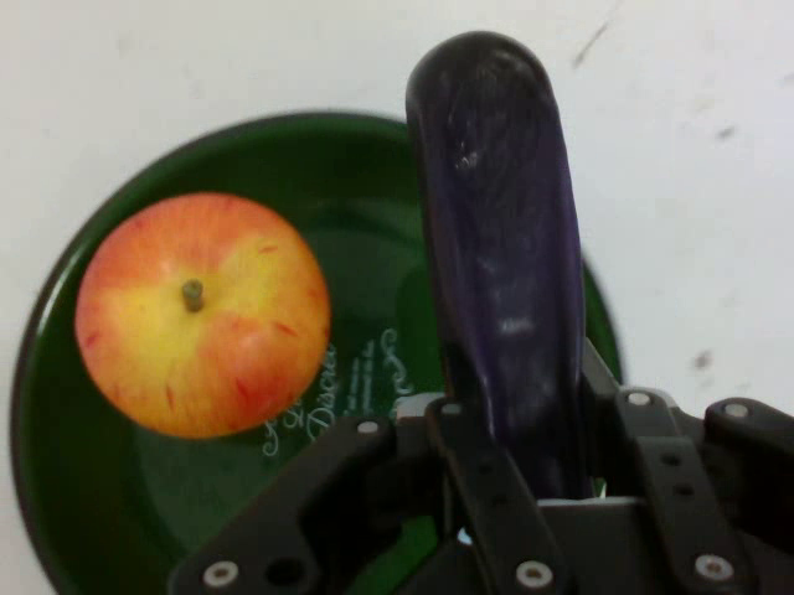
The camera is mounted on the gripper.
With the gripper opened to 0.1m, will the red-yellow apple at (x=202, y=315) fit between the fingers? Yes.
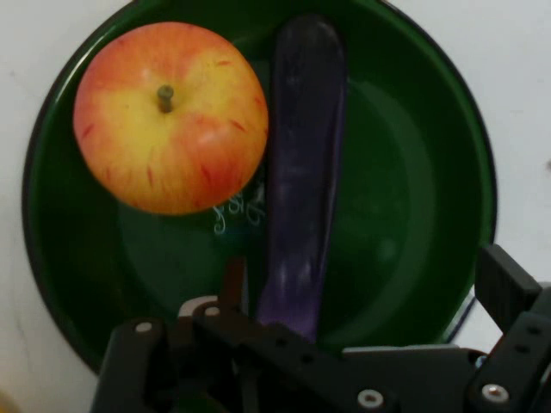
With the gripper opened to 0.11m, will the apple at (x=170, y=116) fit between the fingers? Yes.
